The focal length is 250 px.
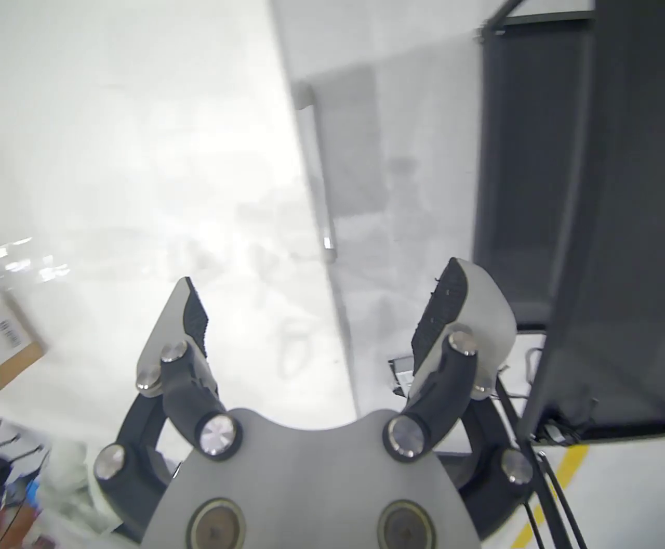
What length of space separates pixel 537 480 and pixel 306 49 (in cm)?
104.1

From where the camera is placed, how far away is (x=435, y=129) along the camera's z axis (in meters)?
0.612

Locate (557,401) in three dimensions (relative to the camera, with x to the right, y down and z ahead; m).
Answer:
(0.433, 0.246, 0.406)

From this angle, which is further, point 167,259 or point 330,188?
point 330,188

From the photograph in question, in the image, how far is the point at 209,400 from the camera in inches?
2.69

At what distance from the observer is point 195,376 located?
2.90 inches

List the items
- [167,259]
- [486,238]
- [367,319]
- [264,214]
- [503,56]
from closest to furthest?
[264,214]
[167,259]
[503,56]
[486,238]
[367,319]

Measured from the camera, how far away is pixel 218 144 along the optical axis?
137mm

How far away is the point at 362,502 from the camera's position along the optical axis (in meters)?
0.047

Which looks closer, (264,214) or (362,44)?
(264,214)

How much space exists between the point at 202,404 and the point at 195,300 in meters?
0.048

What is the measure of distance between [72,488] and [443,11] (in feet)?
5.494

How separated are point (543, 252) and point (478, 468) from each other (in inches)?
32.09

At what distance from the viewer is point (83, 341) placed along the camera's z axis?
25.3cm

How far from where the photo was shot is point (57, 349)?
27.3cm

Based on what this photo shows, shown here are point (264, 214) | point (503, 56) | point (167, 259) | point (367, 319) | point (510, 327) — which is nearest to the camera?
point (510, 327)

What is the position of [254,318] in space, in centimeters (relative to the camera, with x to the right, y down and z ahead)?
(-5.1, 4.0, 19.0)

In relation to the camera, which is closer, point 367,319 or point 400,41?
point 400,41

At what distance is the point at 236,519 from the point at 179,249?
16.6 cm

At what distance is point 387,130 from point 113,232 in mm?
652

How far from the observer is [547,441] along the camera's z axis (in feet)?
1.380

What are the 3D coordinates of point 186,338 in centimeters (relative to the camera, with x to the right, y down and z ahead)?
(-4.7, 2.5, 8.5)

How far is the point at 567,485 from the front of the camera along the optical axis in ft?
3.397
